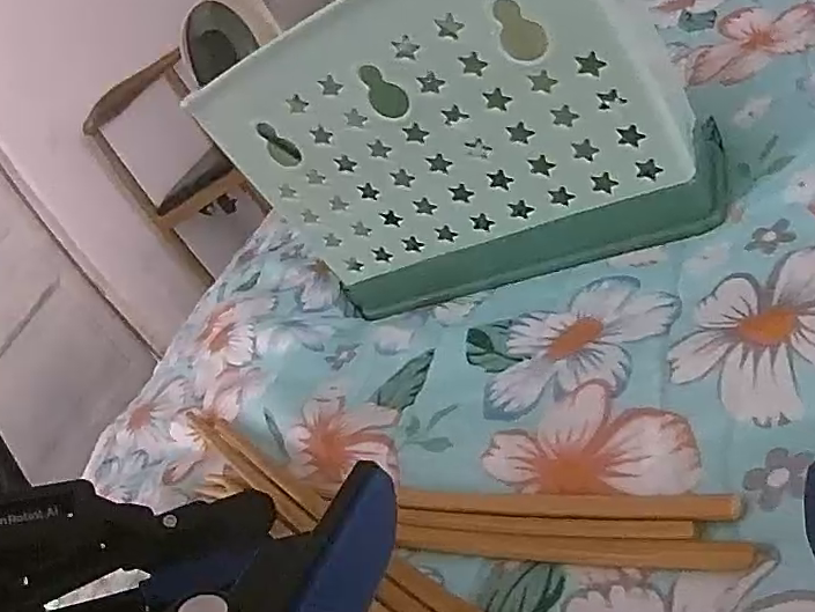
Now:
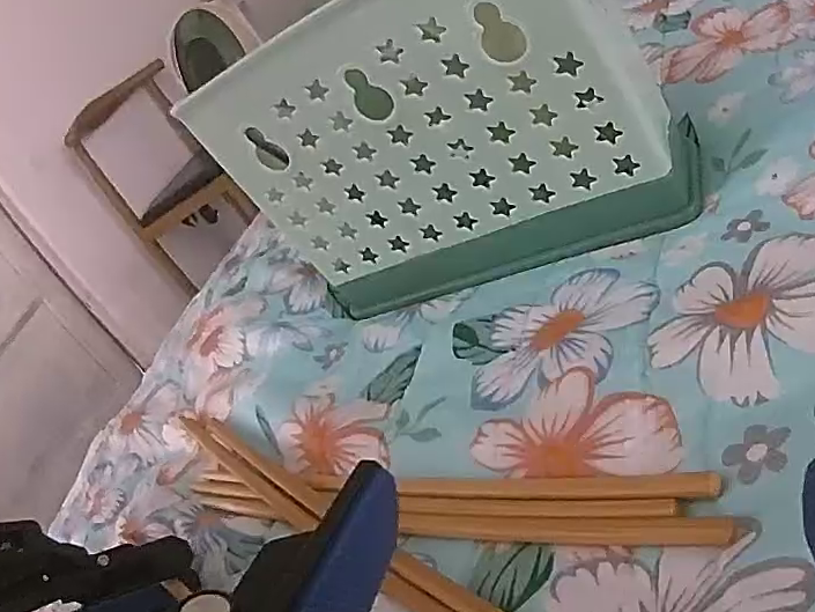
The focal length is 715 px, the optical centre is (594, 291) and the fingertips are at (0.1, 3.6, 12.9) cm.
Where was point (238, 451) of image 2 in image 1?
[245, 452]
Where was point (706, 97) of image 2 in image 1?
[733, 101]
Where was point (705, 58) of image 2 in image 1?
[731, 60]
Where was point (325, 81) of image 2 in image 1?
[339, 77]
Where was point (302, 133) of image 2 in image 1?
[315, 129]
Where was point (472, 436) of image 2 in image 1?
[483, 447]
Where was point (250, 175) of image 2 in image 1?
[261, 170]
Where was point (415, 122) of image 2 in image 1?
[431, 120]
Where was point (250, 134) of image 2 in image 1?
[261, 130]
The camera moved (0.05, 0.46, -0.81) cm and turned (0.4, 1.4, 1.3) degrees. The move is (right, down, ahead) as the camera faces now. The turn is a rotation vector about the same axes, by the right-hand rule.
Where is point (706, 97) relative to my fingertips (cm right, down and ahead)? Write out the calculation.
In image 1: (733, 101)
Lens distortion: small
Without the rotation = (733, 101) rotated by (-0.4, -1.4, -1.3) degrees = (710, 104)
Shift in y = 104 - 97 = 7 px, too small to triangulate
Depth by eye: about 32.2 cm
Right of the camera: about 5.3 cm
Down from the camera: about -9.0 cm
Offset = (right, down, depth) - fingertips = (5.3, -9.0, 32.2) - (0.1, 3.6, 12.9) = (5.2, -12.6, 19.3) cm
Between the fingers? no
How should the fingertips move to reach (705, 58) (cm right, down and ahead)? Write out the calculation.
In image 1: (731, 60)
Lens distortion: small
Without the rotation = (731, 60) rotated by (-0.4, -1.4, -1.3) degrees = (708, 64)
Shift in y = 64 - 58 = 6 px, too small to triangulate
Depth by eye: about 34.3 cm
Right of the camera: about 5.6 cm
Down from the camera: about -11.7 cm
Offset = (right, down, depth) - fingertips = (5.6, -11.7, 34.3) - (0.1, 3.6, 12.9) = (5.5, -15.3, 21.4) cm
Between the fingers? no
